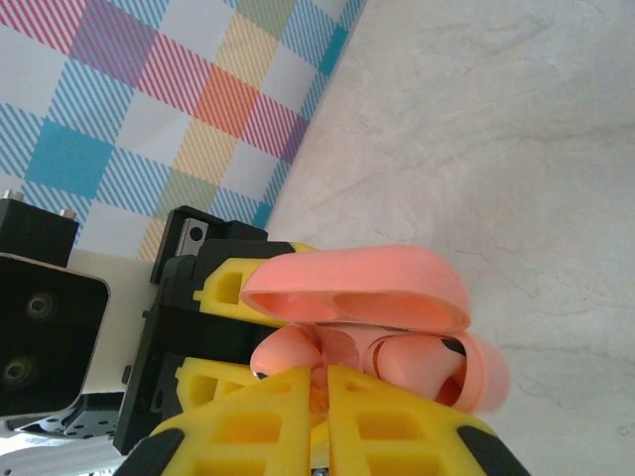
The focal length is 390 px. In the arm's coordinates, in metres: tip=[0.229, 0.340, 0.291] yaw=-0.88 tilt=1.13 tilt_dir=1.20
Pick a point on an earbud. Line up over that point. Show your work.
Earbud: pixel (293, 349)
Spot straight below the gripper: (613, 410)
Offset right in the image ≈ -0.006 m
Offset up in the image ≈ 0.009 m
Image right, in the arm's axes = (cos(yaw), sin(yaw)) = (cos(-0.88), sin(-0.88)) = (0.637, -0.771)
Image up, in the arm's axes = (-sin(yaw), cos(yaw)) = (0.771, 0.637)
Move = offset right × image right + offset up × image up = -0.006 × (0.637, -0.771) + 0.009 × (0.771, 0.637) = (0.003, 0.010) m
New position = tip + move = (0.229, 0.340) + (0.003, 0.010) = (0.232, 0.350) m
Distance to move = √(0.003² + 0.010²) = 0.010 m
Already lined up (within 0.02 m)? 0.010 < 0.02, so yes
